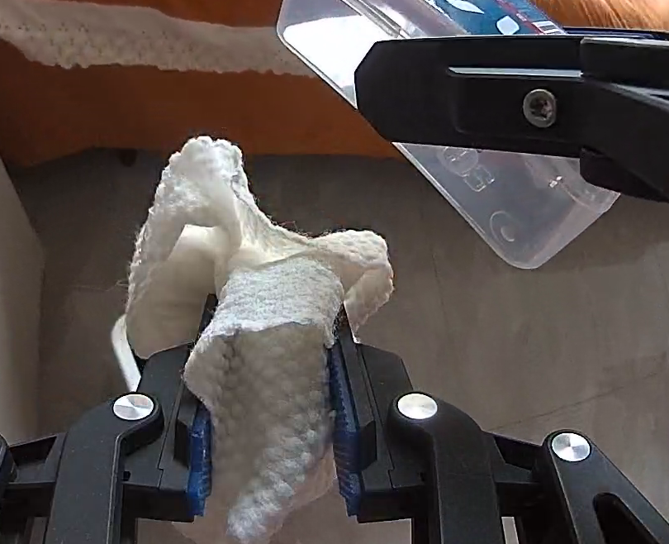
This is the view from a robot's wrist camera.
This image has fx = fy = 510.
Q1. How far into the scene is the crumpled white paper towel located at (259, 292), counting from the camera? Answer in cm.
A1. 10.2 cm

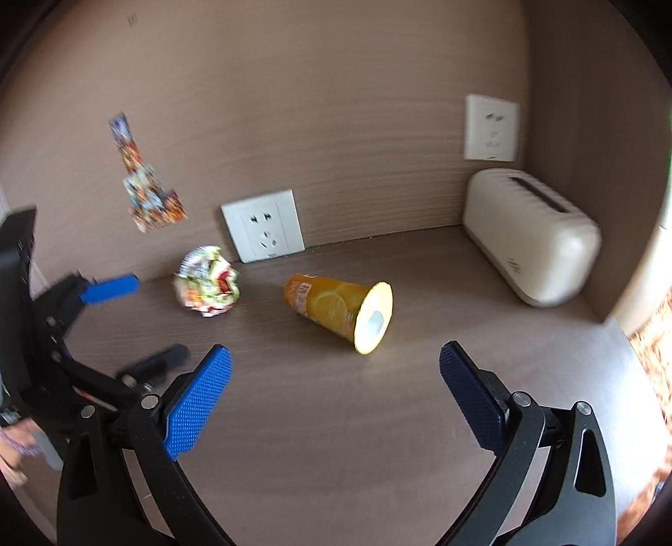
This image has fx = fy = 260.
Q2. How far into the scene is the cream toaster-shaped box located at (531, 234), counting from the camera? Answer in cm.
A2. 19.2 cm

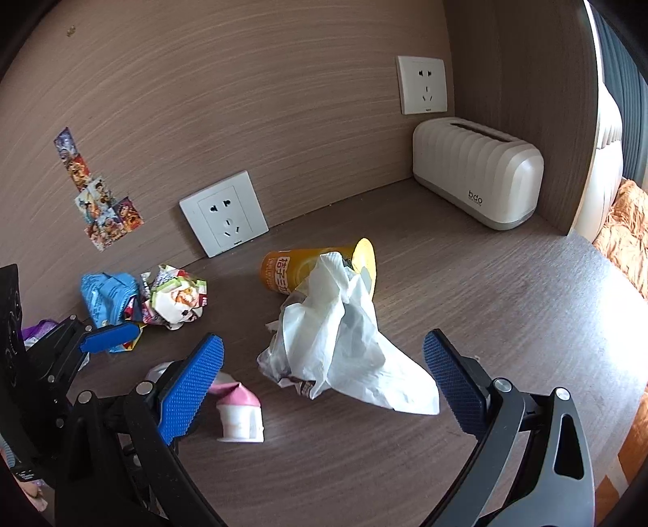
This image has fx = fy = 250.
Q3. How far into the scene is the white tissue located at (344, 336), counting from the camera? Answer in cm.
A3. 13.6 cm

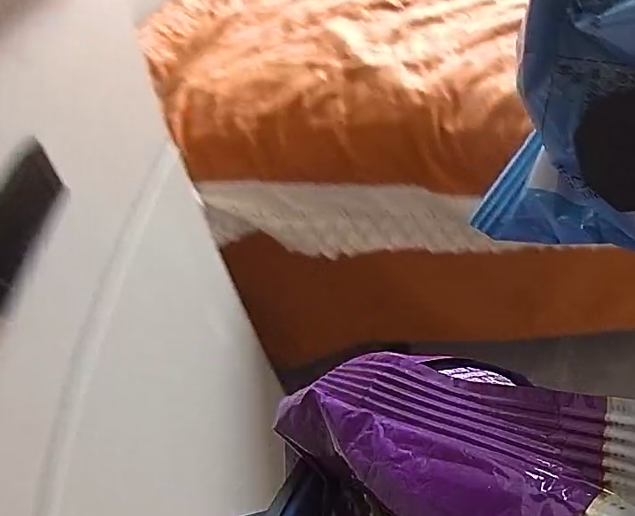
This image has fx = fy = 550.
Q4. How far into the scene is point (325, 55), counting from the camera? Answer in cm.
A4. 63.5 cm

